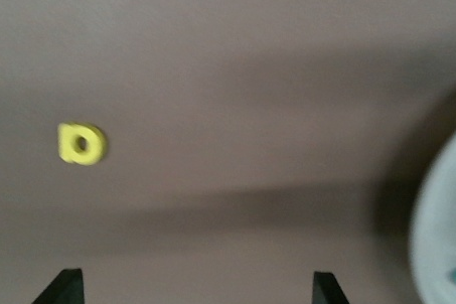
<question>Hand frame: the yellow letter's up/down offset from the tool axis (cm)? Format: JSON Positive means down.</question>
<answer>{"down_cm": -4.8}</answer>
<question>If we only count the gripper's forward direction, how far is the yellow letter from the fingertips (cm)? Format: JSON</question>
<answer>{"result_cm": 8.6}</answer>
<question>how far is the yellow letter off the gripper centerline, left or right (cm)? Format: JSON Positive means left.</question>
<answer>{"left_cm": 7.9}</answer>
